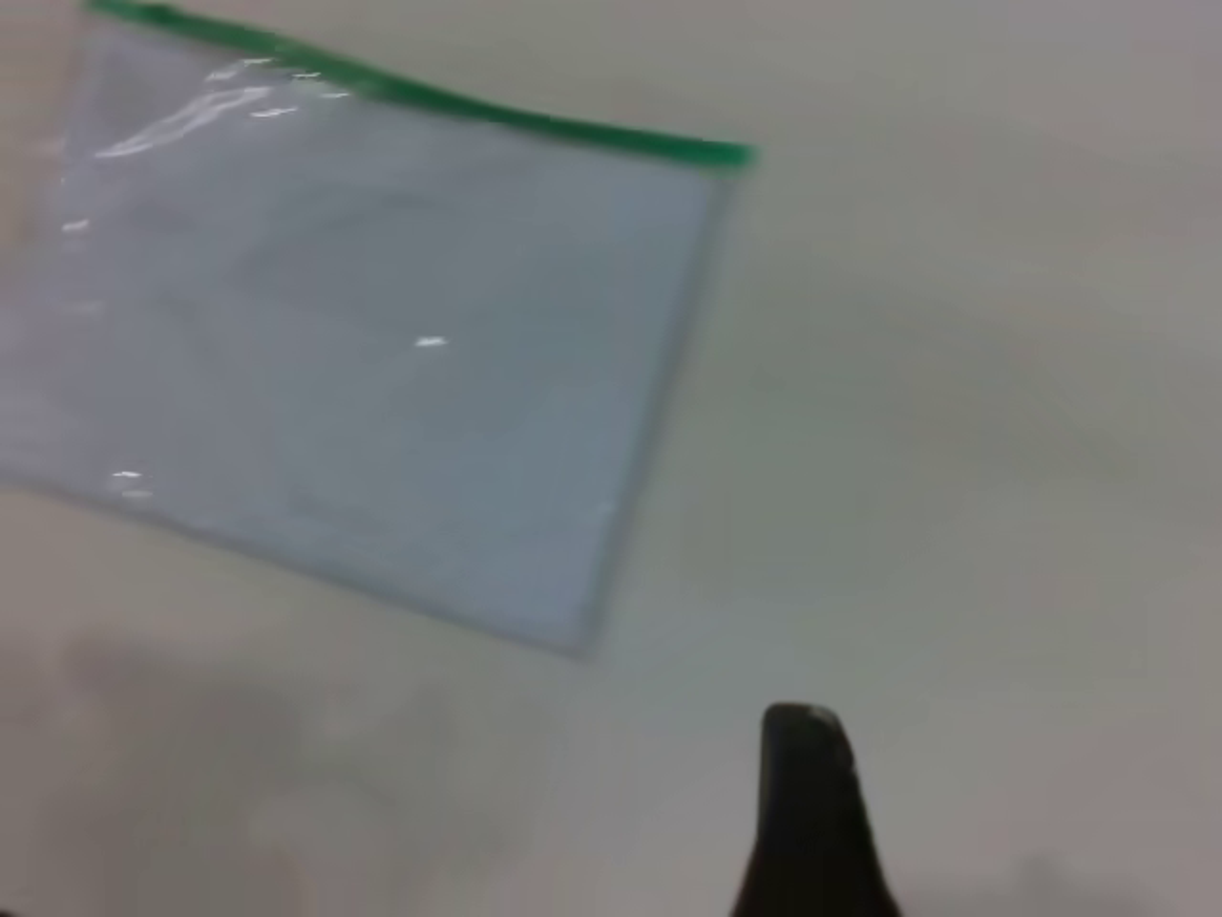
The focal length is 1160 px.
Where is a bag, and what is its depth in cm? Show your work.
Pixel: (382, 363)
Opposite edges: (279, 563), (417, 82)
Span in pixels = sqrt((417 - 279)^2 + (563 - 82)^2) = 500 px
True span: about 23.0 cm
Depth = focal length * true span / span in pixels = 1160 * 23.0 / 500 = 53.4 cm
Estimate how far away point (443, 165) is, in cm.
53.3
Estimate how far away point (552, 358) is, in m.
0.496
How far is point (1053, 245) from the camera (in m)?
0.479
